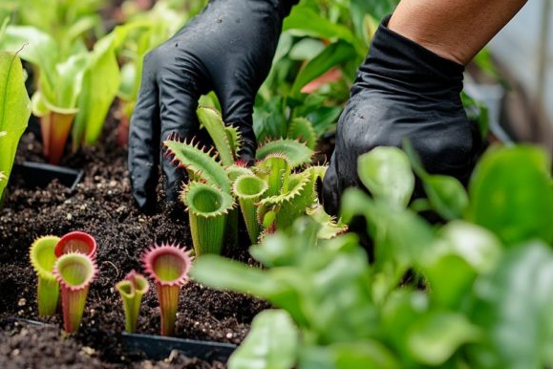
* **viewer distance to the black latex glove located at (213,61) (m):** 0.92
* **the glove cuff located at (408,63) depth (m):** 0.85
